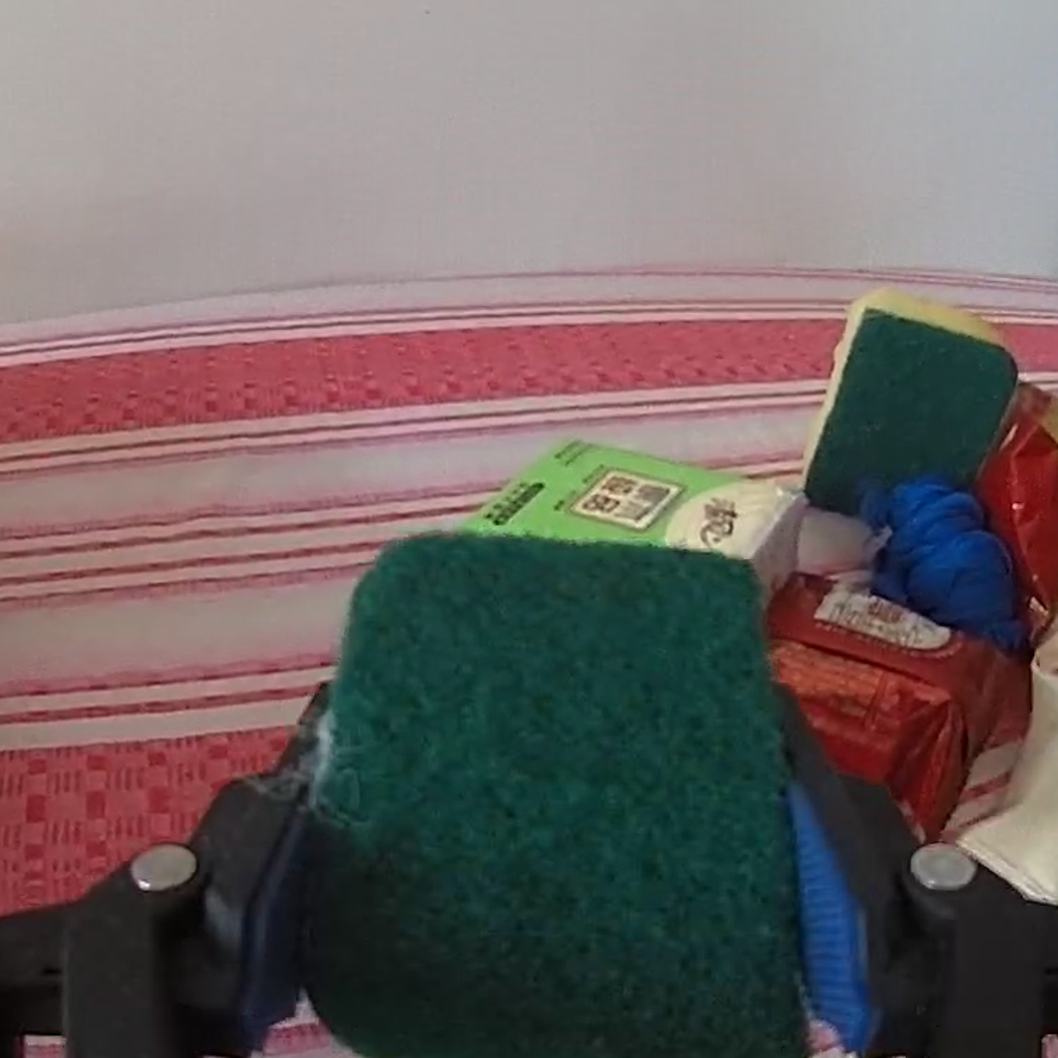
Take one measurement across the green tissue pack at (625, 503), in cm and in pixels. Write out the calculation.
Real size ≈ 7.0 cm
Endpoints: (509, 482), (796, 536)
Size in the image = sqrt((796 - 509)^2 + (536 - 482)^2) = 292 px
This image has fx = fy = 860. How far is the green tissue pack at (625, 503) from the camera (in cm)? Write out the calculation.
Distance = focal length * real size / size in the image = 860 * 7.0 / 292 = 20.6 cm
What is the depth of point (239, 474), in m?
0.236
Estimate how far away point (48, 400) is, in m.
0.252
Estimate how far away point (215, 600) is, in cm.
19.8
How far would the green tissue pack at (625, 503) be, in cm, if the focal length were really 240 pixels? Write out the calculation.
Distance = focal length * real size / size in the image = 240 * 7.0 / 292 = 5.8 cm
